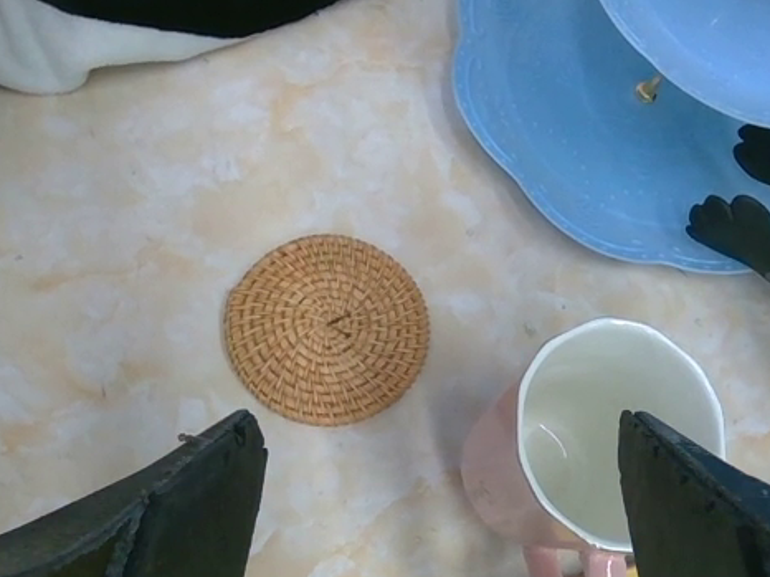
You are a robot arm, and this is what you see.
Input: A stop to keep the cup from being shoved away by the gripper should go on which side of the cup, right or left, in the camera's view?
Output: right
Input: To line up the gripper with the cup, which way, right or left, should the gripper be moved in the camera's view?
Output: right
